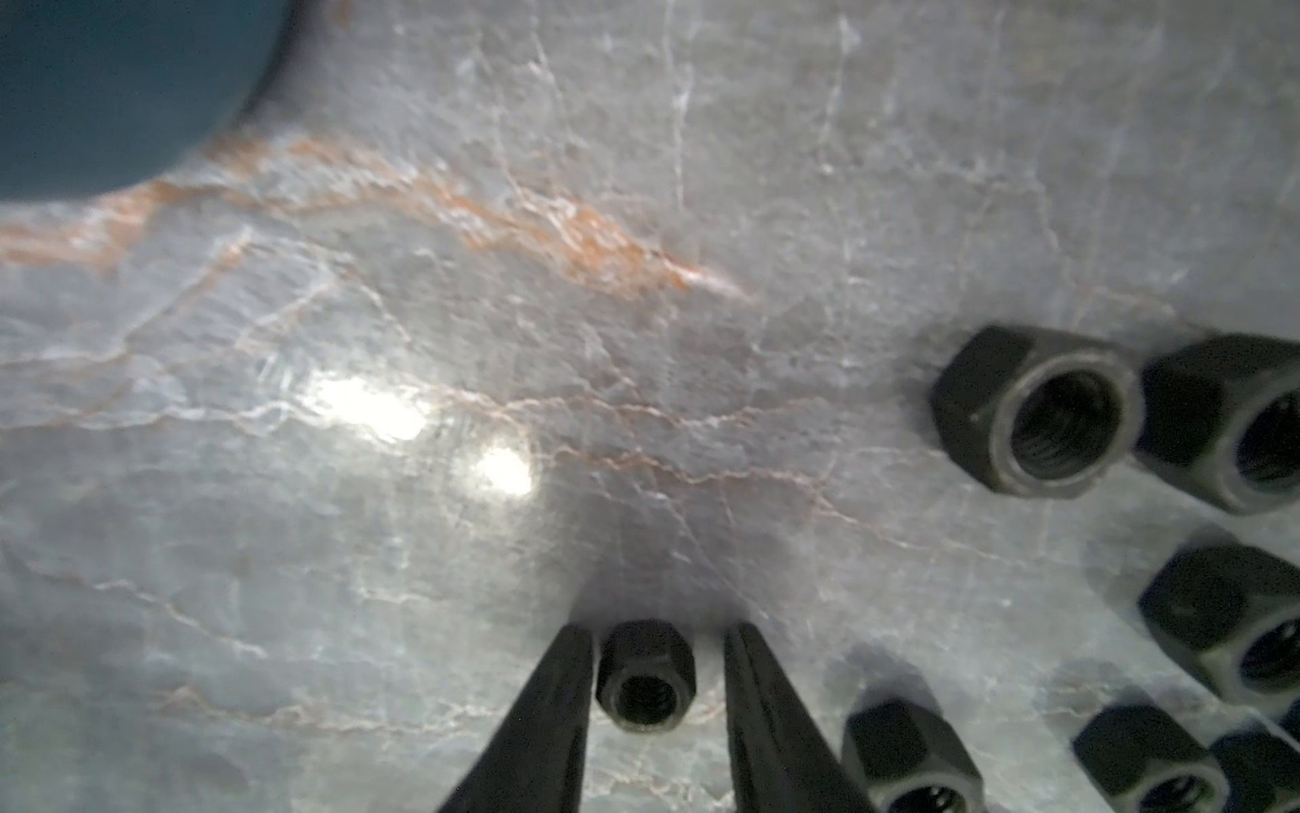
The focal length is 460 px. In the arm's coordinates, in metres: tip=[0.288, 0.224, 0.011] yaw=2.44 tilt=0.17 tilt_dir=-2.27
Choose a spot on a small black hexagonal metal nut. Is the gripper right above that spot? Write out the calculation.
Small black hexagonal metal nut: pixel (647, 658)
Going straight down, the gripper lands at: (653, 657)
Error right in the image ≈ -0.002 m
Error up in the image ≈ 0.007 m
Image right, in the arm's axes = (cos(yaw), sin(yaw)) = (cos(2.44), sin(2.44)) = (-0.764, 0.645)
Image up, in the arm's axes = (-sin(yaw), cos(yaw)) = (-0.645, -0.764)
Move = error right · image right + error up · image up = -0.002 · (-0.764, 0.645) + 0.007 · (-0.645, -0.764) = (-0.003, -0.007) m
Target = tip + move = (0.288, 0.224) + (-0.003, -0.007) = (0.285, 0.217) m
Distance to move = √((-0.003)² + (-0.007)²) = 0.008 m
Lined up (within 0.02 m)? 0.008 < 0.02, so yes
